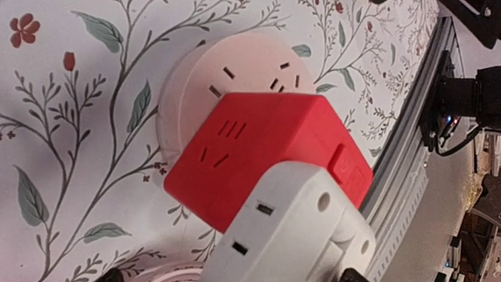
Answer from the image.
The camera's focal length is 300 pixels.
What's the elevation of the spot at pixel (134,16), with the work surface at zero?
~0.0 cm
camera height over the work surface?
~15.6 cm
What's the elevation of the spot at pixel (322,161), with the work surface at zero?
~8.7 cm
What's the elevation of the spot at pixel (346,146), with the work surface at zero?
~8.9 cm
